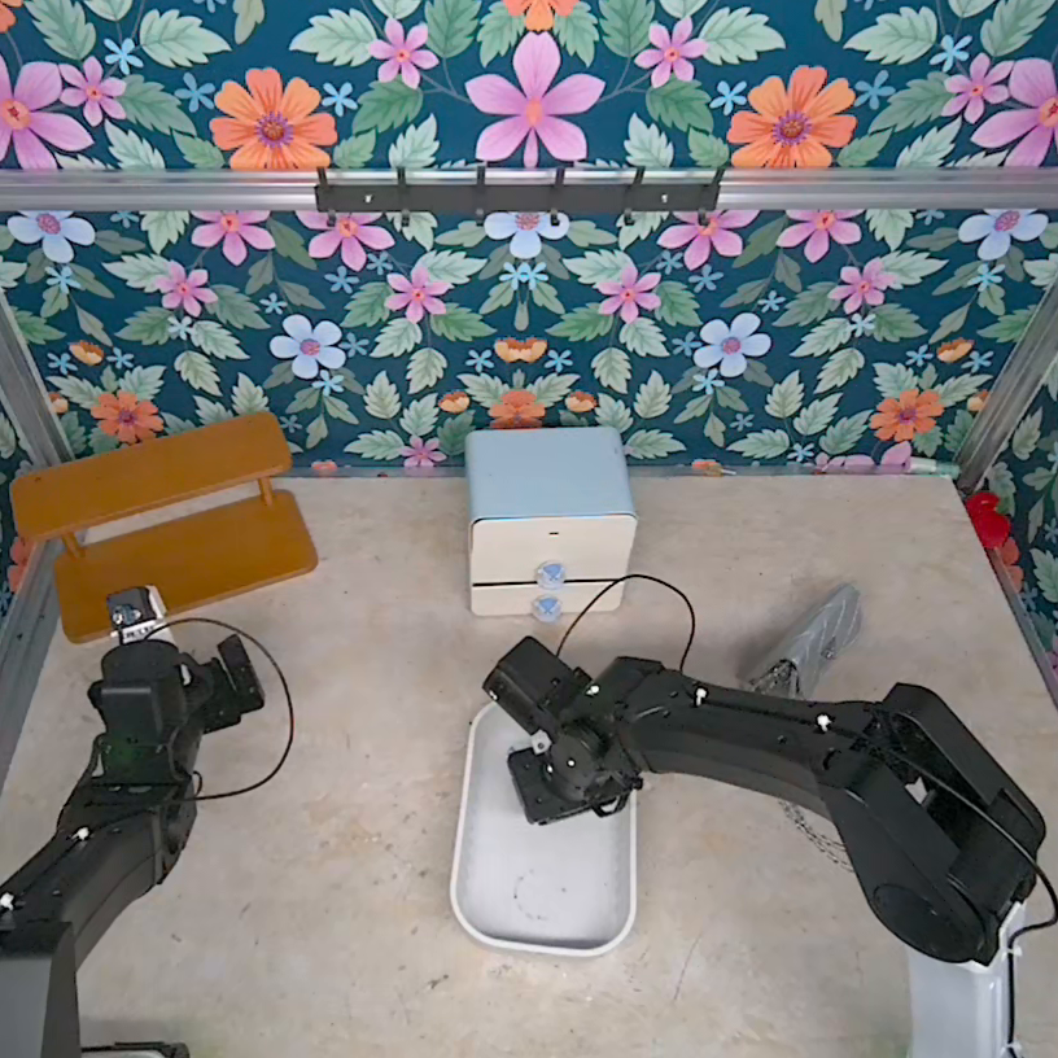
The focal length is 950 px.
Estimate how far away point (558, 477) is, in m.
1.00
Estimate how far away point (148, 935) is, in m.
0.86
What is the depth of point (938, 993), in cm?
58.3
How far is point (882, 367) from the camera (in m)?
1.14
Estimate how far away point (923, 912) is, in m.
0.51
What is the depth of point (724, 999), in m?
0.83
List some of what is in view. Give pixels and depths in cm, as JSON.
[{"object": "black hook rail", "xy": [639, 195], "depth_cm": 93.6}, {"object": "orange wooden shelf", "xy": [267, 540], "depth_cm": 116.1}, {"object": "grey-blue drawer cabinet", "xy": [550, 517], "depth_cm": 96.4}, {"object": "red strawberry toy", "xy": [992, 527], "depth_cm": 119.2}]
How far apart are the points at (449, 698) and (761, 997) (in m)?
0.41
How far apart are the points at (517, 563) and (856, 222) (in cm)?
50.5
